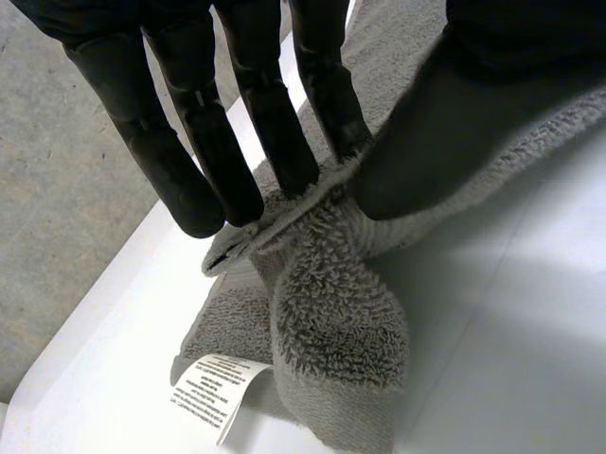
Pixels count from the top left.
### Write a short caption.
A black robotic hand grips a grey towel on a white table.

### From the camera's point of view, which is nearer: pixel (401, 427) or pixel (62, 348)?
pixel (401, 427)

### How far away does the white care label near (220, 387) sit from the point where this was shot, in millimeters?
147

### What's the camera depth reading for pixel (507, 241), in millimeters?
138

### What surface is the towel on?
It's on a smooth white tabletop.

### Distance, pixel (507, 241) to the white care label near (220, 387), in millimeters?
124

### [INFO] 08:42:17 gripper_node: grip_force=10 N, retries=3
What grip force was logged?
The logged grip force was 10 N.

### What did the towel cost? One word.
Unknown

